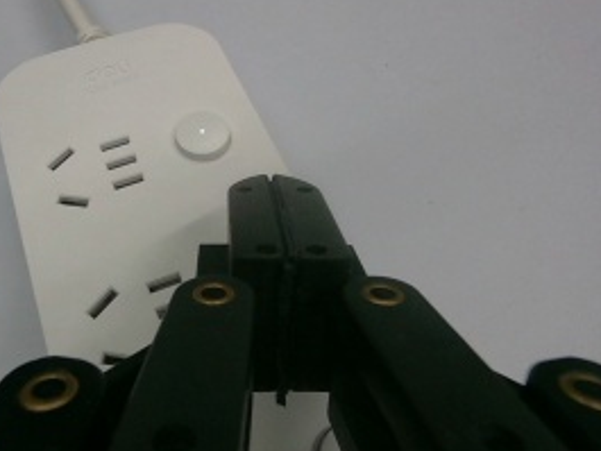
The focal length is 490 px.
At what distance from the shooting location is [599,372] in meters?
0.07

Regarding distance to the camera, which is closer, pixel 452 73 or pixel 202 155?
pixel 202 155

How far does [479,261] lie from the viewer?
162 millimetres

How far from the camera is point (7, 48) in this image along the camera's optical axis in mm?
179

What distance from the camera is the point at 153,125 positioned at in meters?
0.13

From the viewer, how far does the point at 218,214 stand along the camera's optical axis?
118 mm

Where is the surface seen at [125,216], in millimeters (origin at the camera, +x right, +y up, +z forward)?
(-42, 2, 114)

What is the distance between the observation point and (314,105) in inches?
7.43

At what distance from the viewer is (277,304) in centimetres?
8.3

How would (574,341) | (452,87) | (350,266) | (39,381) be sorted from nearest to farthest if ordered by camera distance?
(39,381) < (350,266) < (574,341) < (452,87)

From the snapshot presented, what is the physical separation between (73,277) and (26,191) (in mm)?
28

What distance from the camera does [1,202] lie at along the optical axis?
14.8 cm

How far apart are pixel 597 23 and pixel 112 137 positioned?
0.21m

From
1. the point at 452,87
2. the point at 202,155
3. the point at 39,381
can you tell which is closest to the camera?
the point at 39,381

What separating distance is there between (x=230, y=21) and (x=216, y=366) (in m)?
0.18

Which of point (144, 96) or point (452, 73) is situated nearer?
point (144, 96)

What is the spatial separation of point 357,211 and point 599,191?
84 mm

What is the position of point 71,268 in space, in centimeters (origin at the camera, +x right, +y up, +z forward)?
(-5.2, -1.0, 10.6)

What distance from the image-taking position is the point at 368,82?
197 millimetres

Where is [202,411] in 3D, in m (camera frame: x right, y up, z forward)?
(-0.011, -0.021, 0.053)

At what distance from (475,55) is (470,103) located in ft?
0.09

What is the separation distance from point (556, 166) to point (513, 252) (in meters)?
0.04

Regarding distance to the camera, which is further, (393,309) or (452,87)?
(452,87)
